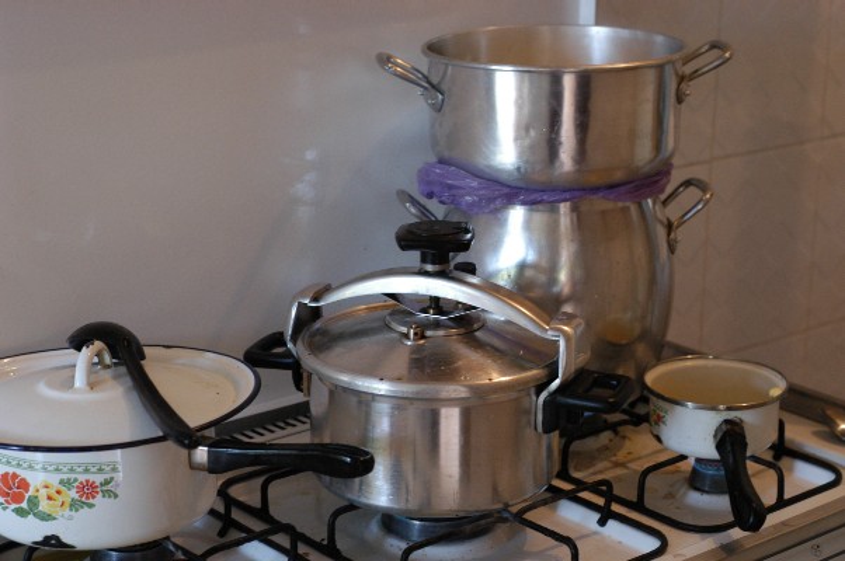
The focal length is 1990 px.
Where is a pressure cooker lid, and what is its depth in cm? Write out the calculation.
Location: (424, 356)
Endpoints: (298, 348), (556, 362)
Apparent span = sqrt((556 - 298)^2 + (362 - 348)^2) = 258 px
True span ≈ 23.3 cm
Depth = focal length * true span / apparent span = 1990 * 23.3 / 258 = 179.7 cm
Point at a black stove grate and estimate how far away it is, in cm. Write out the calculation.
Location: (667, 463)
Endpoints: (563, 466), (838, 483)
Apparent span = sqrt((838 - 563)^2 + (483 - 466)^2) = 276 px
True span ≈ 27.6 cm
Depth = focal length * true span / apparent span = 1990 * 27.6 / 276 = 199.0 cm
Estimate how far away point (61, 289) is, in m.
1.954
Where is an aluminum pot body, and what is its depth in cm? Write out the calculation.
Location: (555, 101)
Endpoints: (389, 70), (729, 56)
Apparent span = sqrt((729 - 389)^2 + (70 - 56)^2) = 340 px
True span ≈ 33.5 cm
Depth = focal length * true span / apparent span = 1990 * 33.5 / 340 = 196.1 cm
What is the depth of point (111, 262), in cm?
198.0
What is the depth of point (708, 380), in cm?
207.9
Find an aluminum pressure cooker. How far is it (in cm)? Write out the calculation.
Location: (438, 380)
Endpoints: (270, 335), (615, 408)
Apparent span = sqrt((615 - 270)^2 + (408 - 335)^2) = 353 px
True span ≈ 31.7 cm
Depth = focal length * true span / apparent span = 1990 * 31.7 / 353 = 178.7 cm
